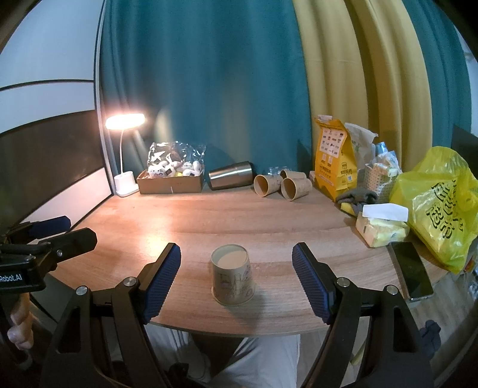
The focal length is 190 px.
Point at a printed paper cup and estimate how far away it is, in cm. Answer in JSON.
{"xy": [232, 279], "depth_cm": 23.5}
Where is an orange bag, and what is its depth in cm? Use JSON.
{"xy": [335, 161], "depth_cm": 49.4}
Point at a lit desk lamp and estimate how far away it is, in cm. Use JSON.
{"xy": [125, 121], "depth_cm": 54.5}
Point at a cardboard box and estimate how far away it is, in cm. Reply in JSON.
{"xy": [170, 182], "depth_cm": 63.8}
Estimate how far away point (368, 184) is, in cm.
47.0
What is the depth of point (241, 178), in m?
0.657
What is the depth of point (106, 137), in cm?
60.2
